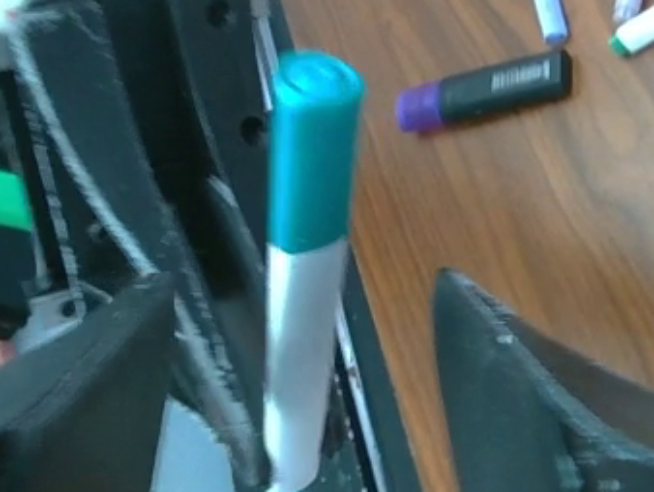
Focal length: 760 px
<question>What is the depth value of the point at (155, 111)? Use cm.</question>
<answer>Approx. 19.8cm.</answer>
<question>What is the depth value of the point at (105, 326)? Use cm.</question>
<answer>Approx. 11.0cm.</answer>
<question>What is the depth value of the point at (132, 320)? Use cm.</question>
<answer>Approx. 11.4cm.</answer>
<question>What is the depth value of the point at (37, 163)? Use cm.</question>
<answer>Approx. 20.5cm.</answer>
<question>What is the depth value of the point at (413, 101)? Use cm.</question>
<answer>Approx. 42.9cm.</answer>
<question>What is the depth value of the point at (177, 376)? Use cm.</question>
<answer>Approx. 17.8cm.</answer>
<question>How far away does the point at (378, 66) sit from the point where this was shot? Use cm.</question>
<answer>Approx. 48.6cm.</answer>
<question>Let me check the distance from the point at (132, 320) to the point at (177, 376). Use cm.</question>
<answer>Approx. 6.7cm.</answer>
